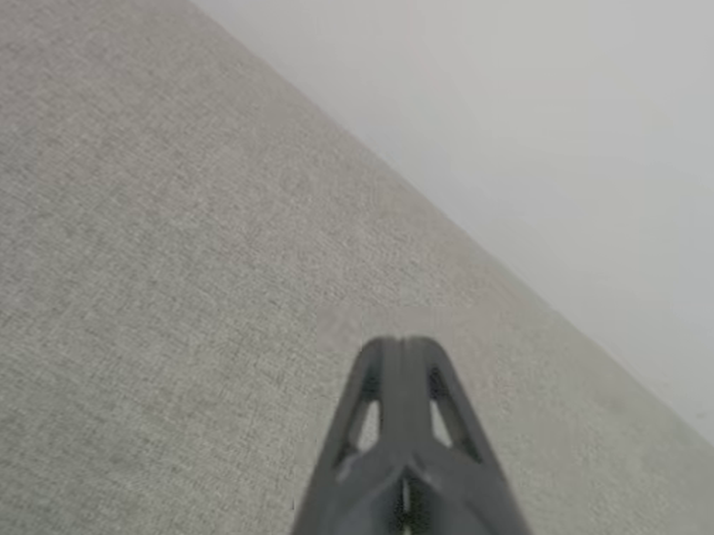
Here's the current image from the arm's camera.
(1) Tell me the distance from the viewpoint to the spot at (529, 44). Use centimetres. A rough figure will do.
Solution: 57 centimetres
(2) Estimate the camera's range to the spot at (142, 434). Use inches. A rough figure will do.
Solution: 8 inches
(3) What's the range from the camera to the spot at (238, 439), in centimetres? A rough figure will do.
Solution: 23 centimetres
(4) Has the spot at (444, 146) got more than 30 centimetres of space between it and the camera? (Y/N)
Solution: Y
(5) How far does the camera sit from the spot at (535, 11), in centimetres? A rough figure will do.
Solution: 56 centimetres
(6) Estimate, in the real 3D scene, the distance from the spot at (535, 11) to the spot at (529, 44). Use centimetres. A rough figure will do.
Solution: 3 centimetres
